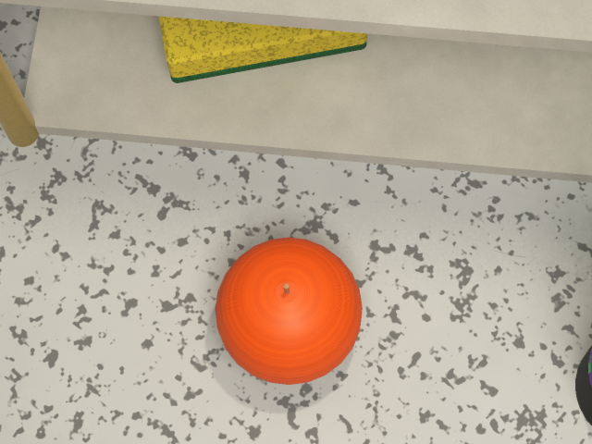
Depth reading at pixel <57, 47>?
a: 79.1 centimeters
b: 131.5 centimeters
a: 79.1 centimeters
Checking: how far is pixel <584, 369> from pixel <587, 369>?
1.1 centimeters
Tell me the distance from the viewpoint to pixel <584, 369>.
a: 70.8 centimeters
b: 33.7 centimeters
a: 70.8 centimeters
